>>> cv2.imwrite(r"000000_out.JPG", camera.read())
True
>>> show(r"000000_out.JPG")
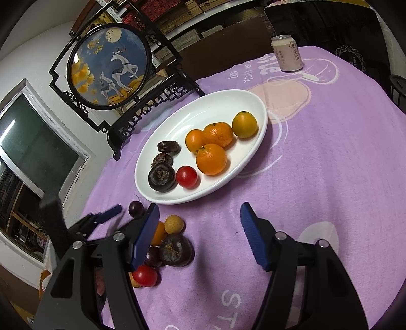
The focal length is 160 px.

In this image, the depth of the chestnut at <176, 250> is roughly 0.15 metres.
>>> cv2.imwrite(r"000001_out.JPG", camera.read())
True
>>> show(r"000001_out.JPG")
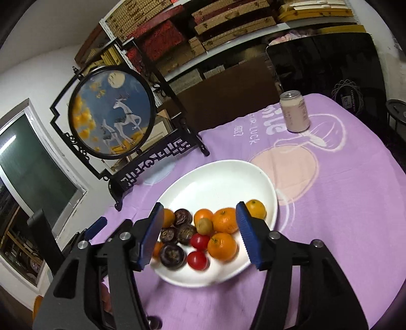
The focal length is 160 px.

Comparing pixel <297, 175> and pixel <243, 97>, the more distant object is pixel <243, 97>.
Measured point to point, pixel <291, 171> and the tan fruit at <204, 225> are 0.18 metres apart.
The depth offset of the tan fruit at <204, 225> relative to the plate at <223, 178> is -0.11 metres.
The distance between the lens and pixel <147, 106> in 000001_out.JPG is 0.43 metres.
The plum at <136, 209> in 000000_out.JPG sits 0.22 metres from the camera.
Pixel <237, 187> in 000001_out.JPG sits 0.30 metres from the camera.
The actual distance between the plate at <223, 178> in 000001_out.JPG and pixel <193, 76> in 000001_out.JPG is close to 0.98 metres.
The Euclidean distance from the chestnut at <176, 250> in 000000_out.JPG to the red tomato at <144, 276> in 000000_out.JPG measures 0.06 metres.
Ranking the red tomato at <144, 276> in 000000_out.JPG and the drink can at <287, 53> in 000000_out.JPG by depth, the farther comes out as the drink can.
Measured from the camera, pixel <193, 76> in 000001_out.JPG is 1.02 metres away.
